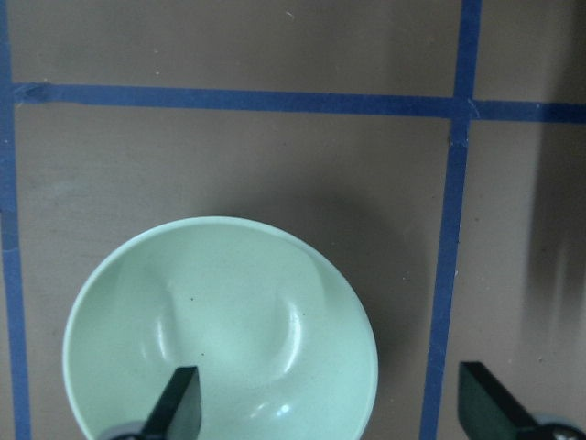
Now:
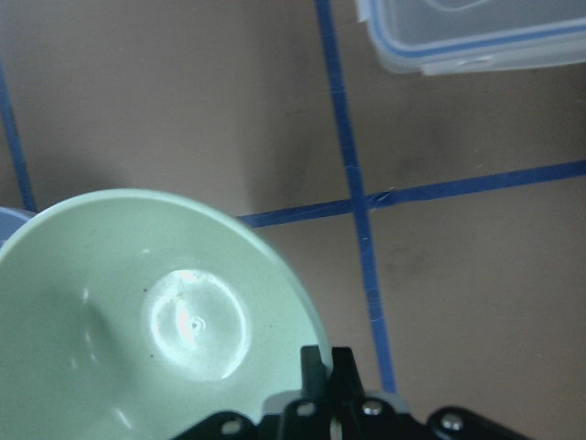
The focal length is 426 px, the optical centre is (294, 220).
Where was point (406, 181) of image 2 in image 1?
[66, 74]
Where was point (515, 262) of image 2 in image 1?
[186, 208]
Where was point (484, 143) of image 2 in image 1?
[167, 44]
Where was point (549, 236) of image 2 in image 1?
[232, 183]
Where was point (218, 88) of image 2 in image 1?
out of view
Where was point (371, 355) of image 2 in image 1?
[1, 296]
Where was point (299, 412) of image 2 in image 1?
on the gripper
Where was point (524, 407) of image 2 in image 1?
hidden
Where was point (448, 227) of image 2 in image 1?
[111, 147]
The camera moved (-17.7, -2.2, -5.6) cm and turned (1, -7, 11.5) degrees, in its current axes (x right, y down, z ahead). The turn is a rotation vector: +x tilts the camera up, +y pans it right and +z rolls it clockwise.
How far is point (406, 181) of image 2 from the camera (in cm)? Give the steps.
Match in image 1: (66, 74)
Lens distortion: small
With the camera's turn undone = (66, 74) rotated by (-1, 7, -11.5) degrees = (108, 131)
Parallax in x = 108 - 406 = -298 px
Pixels from centre = 108 - 294 = -186 px
Depth = (focal length * move right - pixels from centre * move ahead) / parallax = (426 * (-17.7) - (-186) * (-5.6)) / (-298) = (-7540.2 - 1041.6) / (-298) = -8581.8 / (-298) = 28.8 cm
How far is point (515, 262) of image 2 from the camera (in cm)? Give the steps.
Match in image 1: (186, 208)
Lens distortion: small
With the camera's turn undone = (186, 208) rotated by (-1, 7, -11.5) degrees = (240, 232)
Parallax in x = 240 - 515 = -275 px
Pixels from centre = 240 - 294 = -54 px
Depth = (focal length * move right - pixels from centre * move ahead) / parallax = (426 * (-17.7) - (-54) * (-5.6)) / (-275) = (-7540.2 - 302.4) / (-275) = -7842.6 / (-275) = 28.5 cm
